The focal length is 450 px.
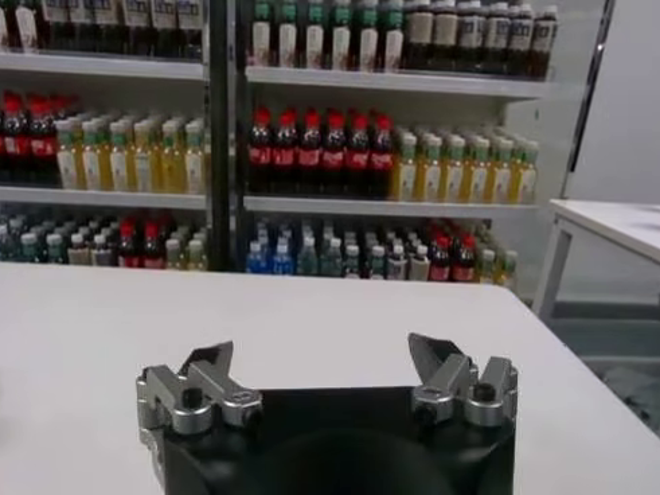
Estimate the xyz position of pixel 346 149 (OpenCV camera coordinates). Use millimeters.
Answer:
(46, -284, 1310)

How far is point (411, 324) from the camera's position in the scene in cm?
51.7

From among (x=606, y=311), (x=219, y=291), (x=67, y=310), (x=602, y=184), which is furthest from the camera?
(x=606, y=311)

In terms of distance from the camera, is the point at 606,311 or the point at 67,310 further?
the point at 606,311

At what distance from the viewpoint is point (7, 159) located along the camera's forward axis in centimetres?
123.8

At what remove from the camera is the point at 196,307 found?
0.516 meters

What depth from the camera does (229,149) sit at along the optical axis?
1.177 m

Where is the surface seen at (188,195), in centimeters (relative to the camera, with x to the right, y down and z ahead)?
(-41.0, -15.0, 128.0)

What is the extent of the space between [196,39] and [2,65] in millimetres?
518

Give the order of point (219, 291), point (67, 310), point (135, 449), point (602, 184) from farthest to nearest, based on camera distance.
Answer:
point (602, 184) > point (219, 291) > point (67, 310) > point (135, 449)

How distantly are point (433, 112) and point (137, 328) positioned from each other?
1392 mm

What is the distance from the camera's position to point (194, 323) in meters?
0.480

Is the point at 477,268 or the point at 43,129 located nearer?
the point at 43,129

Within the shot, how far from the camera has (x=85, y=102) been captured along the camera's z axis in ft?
4.865

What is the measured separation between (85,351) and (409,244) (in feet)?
3.787

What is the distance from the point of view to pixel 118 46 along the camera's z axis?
1.208 metres

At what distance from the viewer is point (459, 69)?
4.253ft

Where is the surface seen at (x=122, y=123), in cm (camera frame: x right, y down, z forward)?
(-59.5, -35.7, 125.7)

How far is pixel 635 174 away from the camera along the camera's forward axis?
2.014 meters

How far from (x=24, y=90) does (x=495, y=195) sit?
1.575 metres

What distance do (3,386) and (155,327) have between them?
14.2cm

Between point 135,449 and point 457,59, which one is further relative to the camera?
point 457,59

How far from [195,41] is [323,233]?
669 mm
